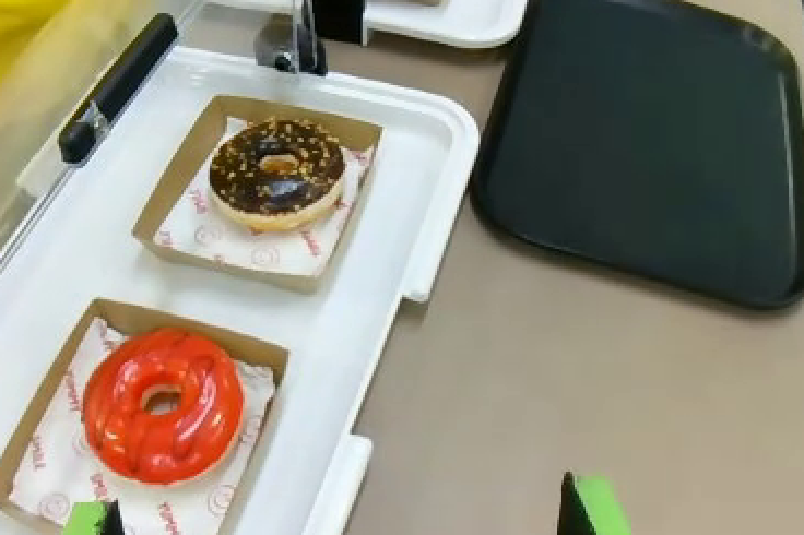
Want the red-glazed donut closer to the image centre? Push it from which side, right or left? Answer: Left
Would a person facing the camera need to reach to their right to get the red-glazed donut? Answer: Yes
